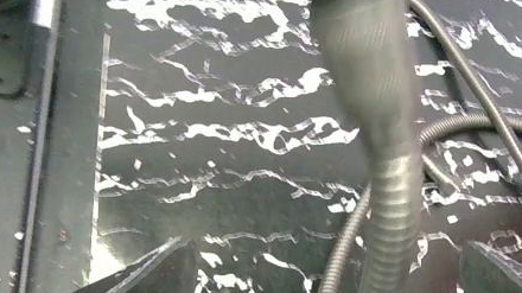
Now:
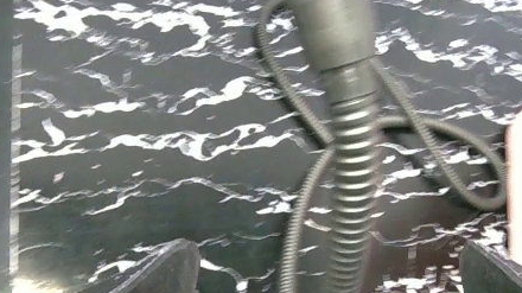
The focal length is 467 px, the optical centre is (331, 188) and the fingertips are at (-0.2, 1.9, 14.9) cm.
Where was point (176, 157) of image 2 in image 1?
[251, 149]
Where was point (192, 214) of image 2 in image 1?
[263, 207]
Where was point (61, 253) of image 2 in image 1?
[137, 239]
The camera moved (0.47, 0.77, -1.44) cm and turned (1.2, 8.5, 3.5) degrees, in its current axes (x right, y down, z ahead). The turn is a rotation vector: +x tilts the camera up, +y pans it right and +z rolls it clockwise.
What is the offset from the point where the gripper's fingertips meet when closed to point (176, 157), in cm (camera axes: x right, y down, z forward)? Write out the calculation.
Match in image 1: (251, 149)
Lens distortion: small
Corrected for the turn = (251, 149) rotated by (-1.2, -8.5, -3.5) degrees = (175, 165)
Shift in y = 165 - 157 = 8 px, too small to triangulate
Depth ~ 38.3 cm
Right of the camera = (x - centre x) * depth / focal length = (176 - 331) * 38.3 / 467 = -12.7 cm
Down from the camera = (y - centre y) * depth / focal length = (157 - 188) * 38.3 / 467 = -2.5 cm
Offset = (right, down, depth) - fingertips = (-12.7, -2.5, 38.3) - (-0.2, 1.9, 14.9) = (-12.5, -4.4, 23.4) cm
If I closed now, would that point be between the fingertips? no
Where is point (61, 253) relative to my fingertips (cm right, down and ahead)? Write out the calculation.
Match in image 1: (137, 239)
Lens distortion: small
Corrected for the turn = (137, 239) rotated by (-1.2, -8.5, -3.5) degrees = (53, 268)
Shift in y = 268 - 253 = 15 px
Pixels from centre = 268 - 188 = 80 px
Depth = (focal length * move down - pixels from centre * move ahead) / shift = (467 * 0.77 - 80 * (-1.44)) / 15 = (359.59 - (-115.2)) / 15 = 474.79 / 15 = 31.7 cm
Right of the camera ~ -18.6 cm
Down from the camera ~ 4.4 cm
Offset = (right, down, depth) - fingertips = (-18.6, 4.4, 31.7) - (-0.2, 1.9, 14.9) = (-18.4, 2.5, 16.8) cm
If I closed now, would that point be between the fingertips? no
